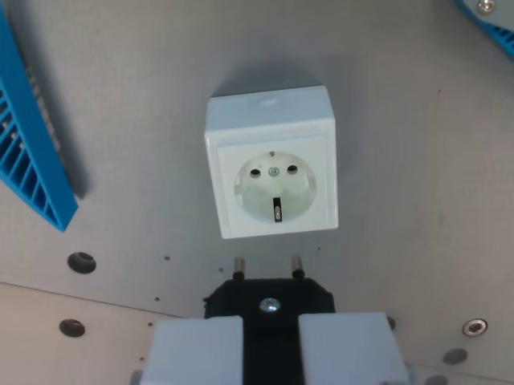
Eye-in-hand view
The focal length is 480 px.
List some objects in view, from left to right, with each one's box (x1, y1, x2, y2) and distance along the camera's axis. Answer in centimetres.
blue plastic part: [0, 7, 78, 231]; 24.9 cm
white power socket: [205, 87, 338, 238]; 22.7 cm

